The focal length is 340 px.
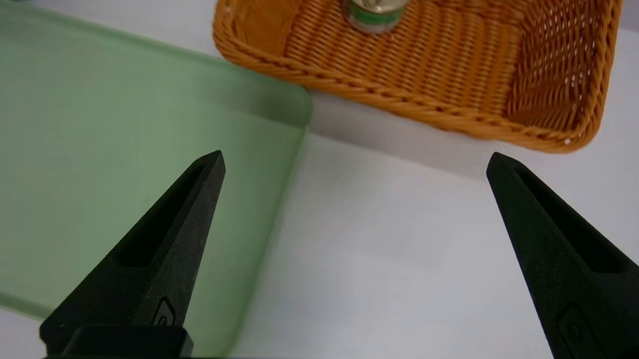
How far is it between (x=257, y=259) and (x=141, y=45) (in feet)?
0.82

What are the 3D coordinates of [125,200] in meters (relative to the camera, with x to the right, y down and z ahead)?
(-0.179, 0.019, 0.319)

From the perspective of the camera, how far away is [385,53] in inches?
13.60

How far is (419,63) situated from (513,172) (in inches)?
10.69

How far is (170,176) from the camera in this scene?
0.32 metres

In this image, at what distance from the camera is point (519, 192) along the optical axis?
0.10 m

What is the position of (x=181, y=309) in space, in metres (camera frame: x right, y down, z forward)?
(-0.034, 0.032, 0.084)

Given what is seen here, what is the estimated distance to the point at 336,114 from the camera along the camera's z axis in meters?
0.34

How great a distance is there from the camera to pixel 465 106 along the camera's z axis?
13.18 inches

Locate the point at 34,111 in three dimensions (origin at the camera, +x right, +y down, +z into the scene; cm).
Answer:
(-28.0, -6.7, 33.8)

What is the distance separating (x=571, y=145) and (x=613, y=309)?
220 mm

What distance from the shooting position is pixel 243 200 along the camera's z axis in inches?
12.56

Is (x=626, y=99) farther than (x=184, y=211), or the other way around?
(x=626, y=99)

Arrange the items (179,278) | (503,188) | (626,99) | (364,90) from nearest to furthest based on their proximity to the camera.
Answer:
1. (179,278)
2. (503,188)
3. (364,90)
4. (626,99)

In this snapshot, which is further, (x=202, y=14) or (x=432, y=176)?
(x=202, y=14)

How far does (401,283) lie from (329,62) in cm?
22.3

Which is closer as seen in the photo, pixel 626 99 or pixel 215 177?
pixel 215 177

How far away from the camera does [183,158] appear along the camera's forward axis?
12.90 inches

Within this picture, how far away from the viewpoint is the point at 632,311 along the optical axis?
0.06 m

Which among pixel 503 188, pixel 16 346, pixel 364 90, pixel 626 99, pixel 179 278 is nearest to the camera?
pixel 179 278

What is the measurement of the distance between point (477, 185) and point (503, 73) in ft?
0.39

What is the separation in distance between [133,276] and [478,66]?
1.192 ft

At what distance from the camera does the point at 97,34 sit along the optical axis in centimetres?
35.7
